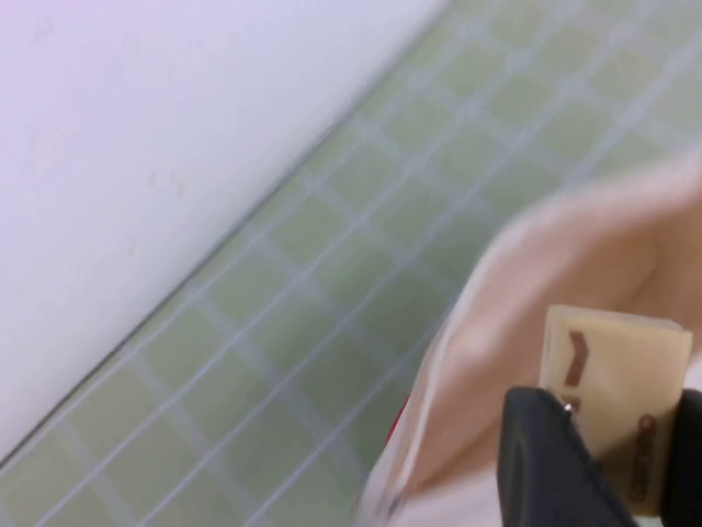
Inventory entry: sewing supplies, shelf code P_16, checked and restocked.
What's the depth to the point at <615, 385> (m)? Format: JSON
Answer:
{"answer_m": 0.106}
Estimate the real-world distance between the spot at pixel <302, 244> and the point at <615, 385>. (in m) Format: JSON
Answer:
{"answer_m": 0.325}
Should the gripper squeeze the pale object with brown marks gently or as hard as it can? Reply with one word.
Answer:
Gently
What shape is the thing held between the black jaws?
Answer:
It looks like a small rectangular block with slightly rounded edges.
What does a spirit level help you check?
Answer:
Whether a surface is level
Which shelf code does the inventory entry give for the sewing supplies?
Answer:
The shelf code given is P_16.
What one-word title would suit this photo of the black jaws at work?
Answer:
Grasp
